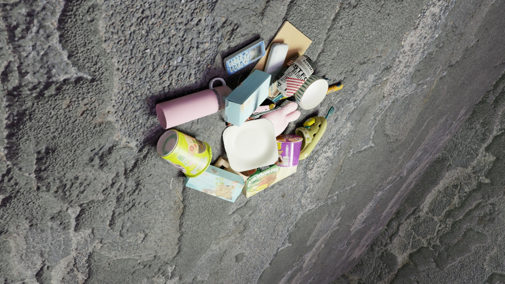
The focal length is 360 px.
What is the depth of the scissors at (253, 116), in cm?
101.9
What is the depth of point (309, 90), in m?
1.14
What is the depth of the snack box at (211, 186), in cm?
113.4
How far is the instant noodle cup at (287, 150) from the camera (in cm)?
126.1
